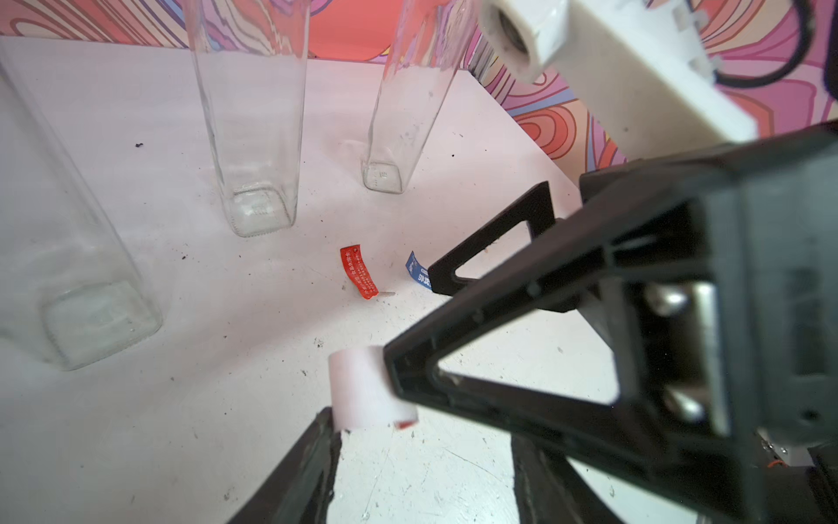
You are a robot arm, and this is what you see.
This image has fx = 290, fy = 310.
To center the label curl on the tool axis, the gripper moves 15 mm to the left and 15 mm up.
